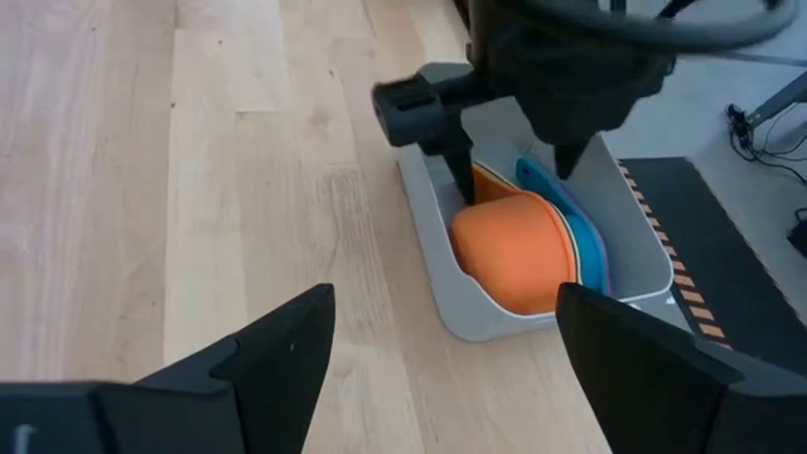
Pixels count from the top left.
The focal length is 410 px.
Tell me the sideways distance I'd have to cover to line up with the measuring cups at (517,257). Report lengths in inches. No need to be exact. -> That's 2 in right.
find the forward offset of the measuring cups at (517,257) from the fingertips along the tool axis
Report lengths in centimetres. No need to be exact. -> I'd say 13 cm.
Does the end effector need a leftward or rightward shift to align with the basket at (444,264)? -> The answer is right.
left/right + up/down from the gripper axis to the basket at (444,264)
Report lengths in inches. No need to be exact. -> Move the gripper 1 in right and 2 in down.
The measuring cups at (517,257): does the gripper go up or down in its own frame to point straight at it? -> It's down.
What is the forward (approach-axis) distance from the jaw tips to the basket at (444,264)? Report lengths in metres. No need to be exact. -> Approx. 0.14 m.
